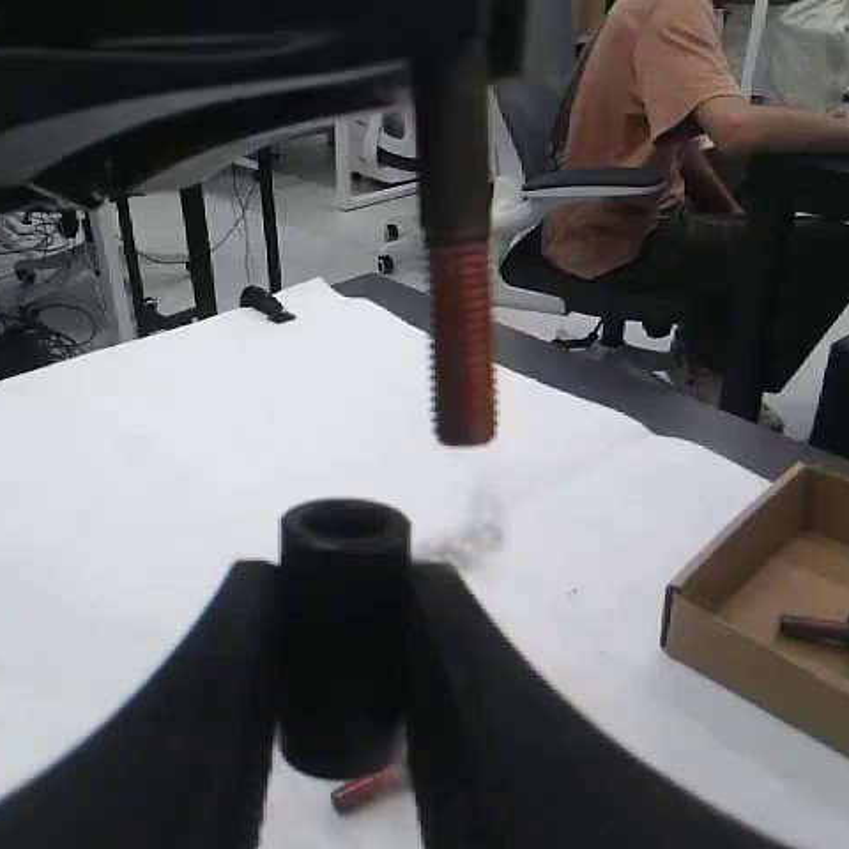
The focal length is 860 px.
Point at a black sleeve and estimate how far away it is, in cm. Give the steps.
Position in the image: (345, 637)
Edge pixels: (344, 499), (344, 779)
Apparent size = 779 - 499 = 280 px
True size ~ 3.5 cm
Depth = focal length * true size / apparent size = 860 * 3.5 / 280 = 10.8 cm
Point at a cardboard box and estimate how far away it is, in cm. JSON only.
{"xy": [743, 595], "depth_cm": 46.9}
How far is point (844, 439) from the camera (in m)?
1.595
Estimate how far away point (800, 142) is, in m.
1.302
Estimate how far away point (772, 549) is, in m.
0.492
